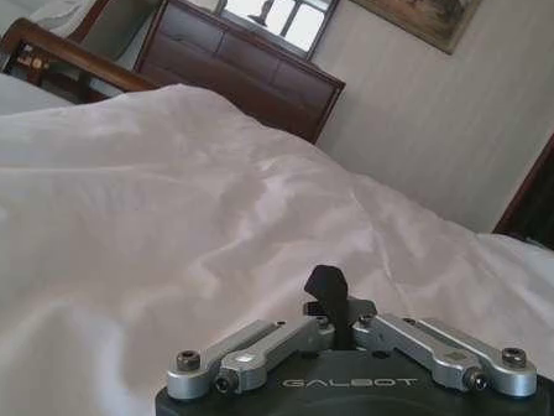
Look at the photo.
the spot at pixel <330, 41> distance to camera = 327 centimeters
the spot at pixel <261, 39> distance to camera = 283 centimeters
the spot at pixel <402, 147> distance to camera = 347 centimeters
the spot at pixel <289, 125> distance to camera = 294 centimeters
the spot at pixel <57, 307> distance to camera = 28 centimeters
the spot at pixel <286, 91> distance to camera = 289 centimeters
